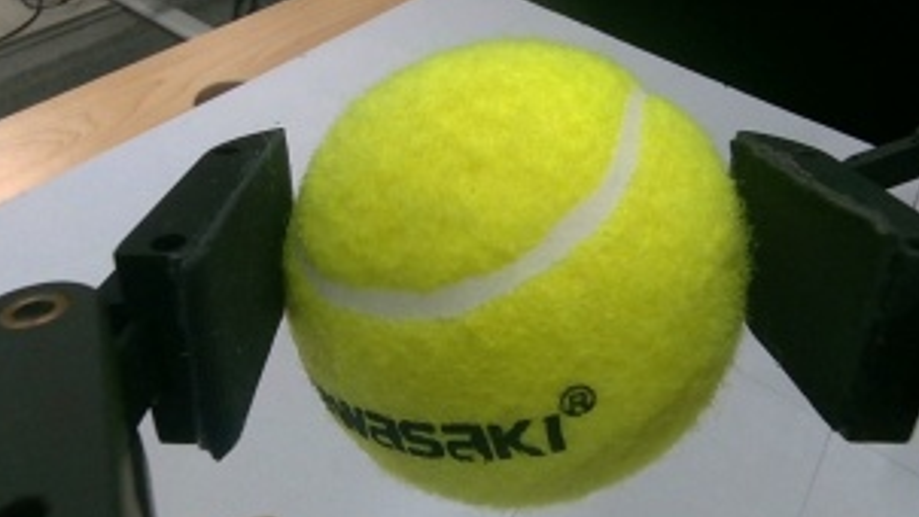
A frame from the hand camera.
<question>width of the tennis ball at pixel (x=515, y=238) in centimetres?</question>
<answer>5.5 centimetres</answer>
